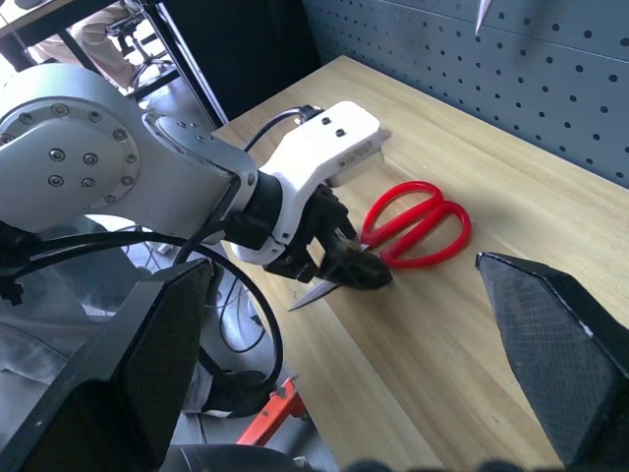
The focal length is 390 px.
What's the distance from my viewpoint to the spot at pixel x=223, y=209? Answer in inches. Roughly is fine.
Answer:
9 inches
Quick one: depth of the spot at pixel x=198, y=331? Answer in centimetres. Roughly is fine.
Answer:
9 centimetres
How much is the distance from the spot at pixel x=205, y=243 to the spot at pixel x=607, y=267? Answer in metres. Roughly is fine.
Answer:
0.27 metres
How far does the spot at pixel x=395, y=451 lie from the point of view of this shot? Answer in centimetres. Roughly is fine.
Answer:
23 centimetres
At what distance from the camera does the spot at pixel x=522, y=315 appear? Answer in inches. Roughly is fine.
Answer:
3 inches
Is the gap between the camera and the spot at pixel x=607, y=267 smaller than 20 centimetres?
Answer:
no
